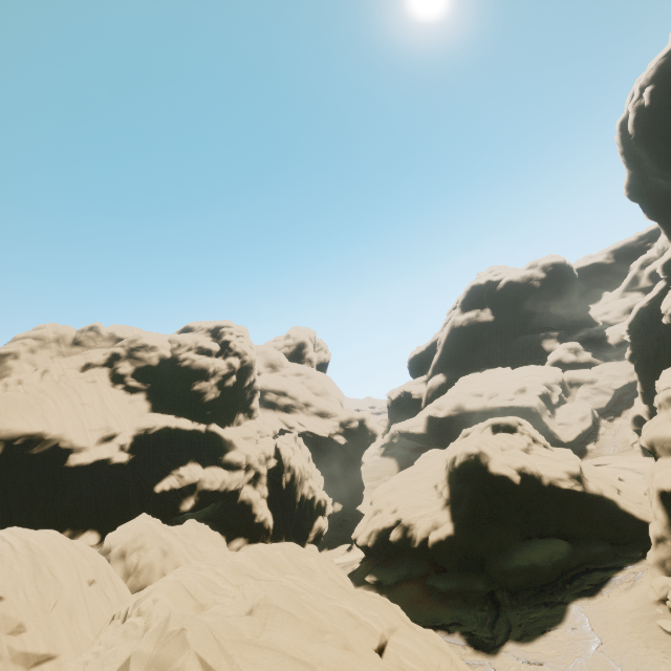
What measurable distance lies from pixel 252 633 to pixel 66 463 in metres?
32.3

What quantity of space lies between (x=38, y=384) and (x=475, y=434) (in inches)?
1989

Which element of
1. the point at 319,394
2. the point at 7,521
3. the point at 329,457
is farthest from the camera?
the point at 319,394

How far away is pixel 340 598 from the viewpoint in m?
15.1

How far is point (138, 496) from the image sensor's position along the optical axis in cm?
3506

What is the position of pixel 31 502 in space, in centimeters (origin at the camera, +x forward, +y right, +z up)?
(2978, -2694, -1484)

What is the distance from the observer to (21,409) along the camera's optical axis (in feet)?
106

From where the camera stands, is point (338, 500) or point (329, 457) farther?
point (329, 457)

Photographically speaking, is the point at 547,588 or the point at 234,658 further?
the point at 547,588

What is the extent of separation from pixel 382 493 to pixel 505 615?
20.2m

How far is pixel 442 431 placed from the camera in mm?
73188

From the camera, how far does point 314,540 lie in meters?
44.7

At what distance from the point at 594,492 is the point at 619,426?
38.2m

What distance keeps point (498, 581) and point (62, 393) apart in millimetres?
47296

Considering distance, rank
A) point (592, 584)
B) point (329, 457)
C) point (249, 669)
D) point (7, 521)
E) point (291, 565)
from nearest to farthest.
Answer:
point (249, 669) < point (291, 565) < point (592, 584) < point (7, 521) < point (329, 457)

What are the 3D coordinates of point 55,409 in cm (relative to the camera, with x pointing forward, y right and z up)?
(3409, -2850, -751)

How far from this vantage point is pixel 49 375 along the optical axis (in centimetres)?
3925

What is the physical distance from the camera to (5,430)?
97.9 feet

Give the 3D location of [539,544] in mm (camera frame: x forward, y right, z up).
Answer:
(29531, 17949, -18411)

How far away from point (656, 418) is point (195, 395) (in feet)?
159

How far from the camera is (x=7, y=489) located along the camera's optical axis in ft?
95.7

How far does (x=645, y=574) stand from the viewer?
2439 centimetres
